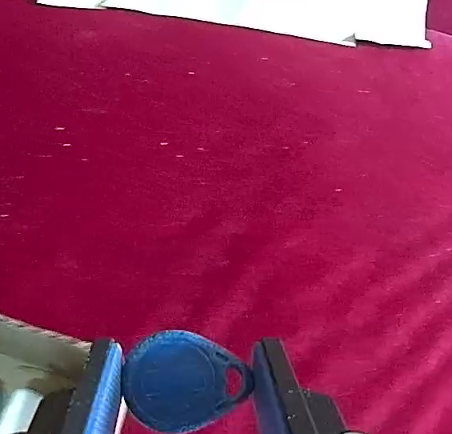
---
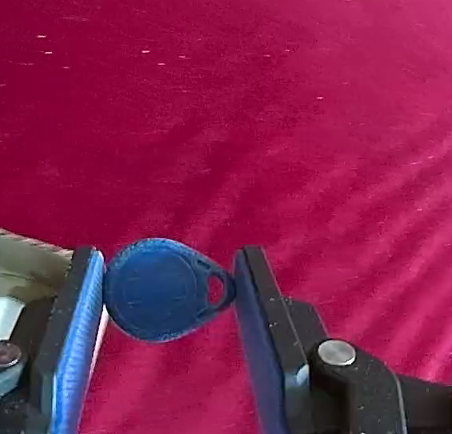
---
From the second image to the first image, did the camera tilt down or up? Up.
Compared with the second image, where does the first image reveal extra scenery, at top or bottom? Top.
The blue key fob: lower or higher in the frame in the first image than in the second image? Lower.
